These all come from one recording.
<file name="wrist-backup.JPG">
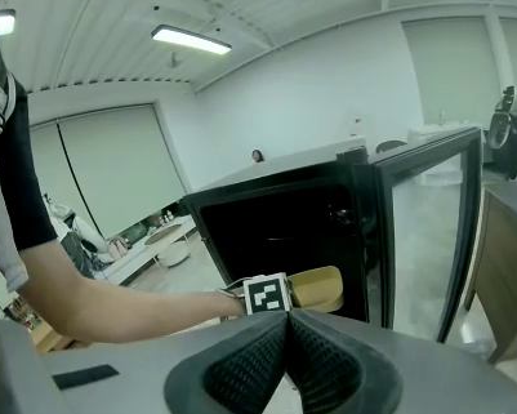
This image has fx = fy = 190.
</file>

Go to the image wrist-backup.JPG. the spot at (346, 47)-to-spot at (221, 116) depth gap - 150 cm
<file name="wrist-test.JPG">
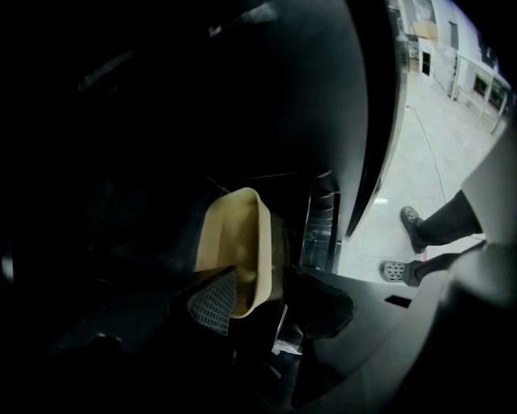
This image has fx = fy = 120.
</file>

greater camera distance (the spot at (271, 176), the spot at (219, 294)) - the spot at (271, 176)
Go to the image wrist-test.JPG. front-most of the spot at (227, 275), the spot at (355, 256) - the spot at (227, 275)
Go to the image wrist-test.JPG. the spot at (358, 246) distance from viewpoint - 58 cm
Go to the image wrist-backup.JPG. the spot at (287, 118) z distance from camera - 332 cm
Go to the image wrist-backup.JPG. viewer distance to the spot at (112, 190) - 288 cm
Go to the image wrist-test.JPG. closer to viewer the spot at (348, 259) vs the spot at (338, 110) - the spot at (338, 110)
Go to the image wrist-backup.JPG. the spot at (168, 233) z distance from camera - 298 cm
